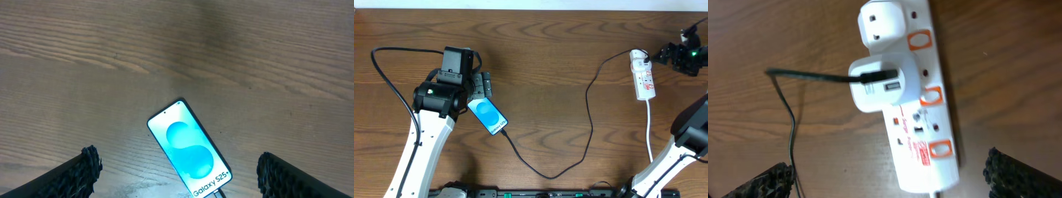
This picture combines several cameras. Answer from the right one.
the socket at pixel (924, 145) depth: 19.8 cm
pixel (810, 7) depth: 24.9 cm
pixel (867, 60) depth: 17.3 cm
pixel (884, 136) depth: 24.3 cm
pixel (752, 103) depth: 32.7 cm
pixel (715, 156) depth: 40.5 cm
